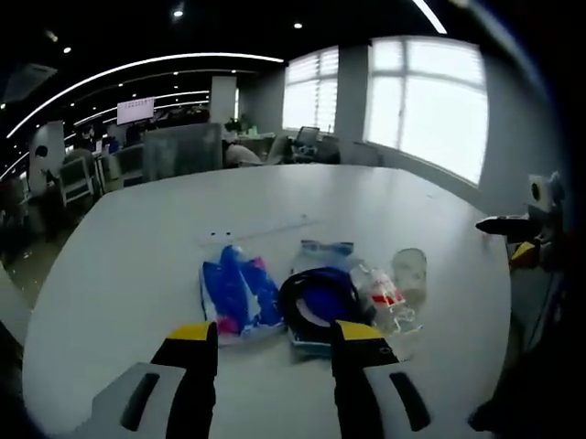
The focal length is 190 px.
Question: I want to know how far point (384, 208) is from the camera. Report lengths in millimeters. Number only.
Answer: 517

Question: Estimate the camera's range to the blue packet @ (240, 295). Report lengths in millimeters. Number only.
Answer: 234

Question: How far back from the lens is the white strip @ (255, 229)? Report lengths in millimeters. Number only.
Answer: 415

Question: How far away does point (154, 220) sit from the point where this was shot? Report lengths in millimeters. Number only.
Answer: 441

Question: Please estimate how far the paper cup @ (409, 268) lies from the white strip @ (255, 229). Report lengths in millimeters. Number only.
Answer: 312

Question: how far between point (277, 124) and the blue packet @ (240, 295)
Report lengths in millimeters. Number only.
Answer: 5244

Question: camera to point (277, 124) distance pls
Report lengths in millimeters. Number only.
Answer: 4628

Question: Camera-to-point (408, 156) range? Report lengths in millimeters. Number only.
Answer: 1990

